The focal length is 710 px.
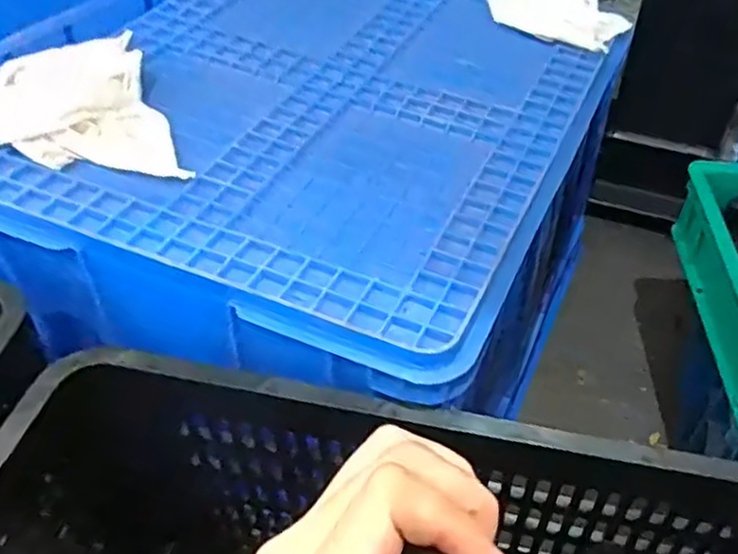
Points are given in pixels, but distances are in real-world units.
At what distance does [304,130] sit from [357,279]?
18.3 cm

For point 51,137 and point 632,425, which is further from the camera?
point 632,425

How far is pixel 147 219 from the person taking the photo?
543 millimetres

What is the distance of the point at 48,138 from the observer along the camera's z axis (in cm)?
59.6

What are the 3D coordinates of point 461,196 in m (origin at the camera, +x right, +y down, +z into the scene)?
(0.074, -0.063, 0.561)

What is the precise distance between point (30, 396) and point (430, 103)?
1.292 ft

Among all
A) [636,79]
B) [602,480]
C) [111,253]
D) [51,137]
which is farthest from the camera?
[636,79]

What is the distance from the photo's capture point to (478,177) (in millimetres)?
574

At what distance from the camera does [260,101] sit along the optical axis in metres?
0.649

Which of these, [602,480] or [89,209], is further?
[89,209]

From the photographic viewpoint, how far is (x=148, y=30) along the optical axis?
72.2 cm

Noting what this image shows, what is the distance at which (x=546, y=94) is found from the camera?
2.136 ft

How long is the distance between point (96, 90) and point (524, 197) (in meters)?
0.362

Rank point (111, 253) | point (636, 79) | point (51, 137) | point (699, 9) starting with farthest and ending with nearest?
point (636, 79) → point (699, 9) → point (51, 137) → point (111, 253)

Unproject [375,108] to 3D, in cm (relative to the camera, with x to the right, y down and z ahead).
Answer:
(0.7, -15.0, 64.9)

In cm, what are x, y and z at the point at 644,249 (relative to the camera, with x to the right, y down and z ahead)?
(40.4, -4.2, 100.5)

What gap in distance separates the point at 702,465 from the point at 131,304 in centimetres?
41.9

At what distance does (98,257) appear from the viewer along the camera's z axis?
0.540 meters

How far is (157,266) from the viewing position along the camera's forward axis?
0.520m

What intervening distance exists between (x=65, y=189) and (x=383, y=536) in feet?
1.550

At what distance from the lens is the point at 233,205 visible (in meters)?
0.554

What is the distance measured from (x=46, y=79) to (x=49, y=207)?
0.137 meters

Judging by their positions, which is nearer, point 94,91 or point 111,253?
point 111,253
